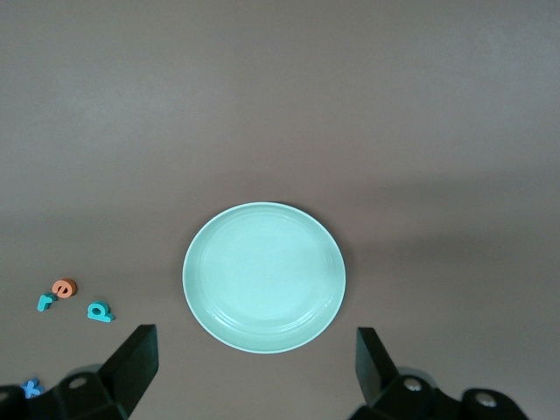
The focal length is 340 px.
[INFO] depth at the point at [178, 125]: 0.400 m
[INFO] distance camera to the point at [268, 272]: 0.432 m
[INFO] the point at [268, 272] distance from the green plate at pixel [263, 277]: 0.009 m
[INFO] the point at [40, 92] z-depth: 0.397 m
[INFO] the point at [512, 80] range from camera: 0.378 m
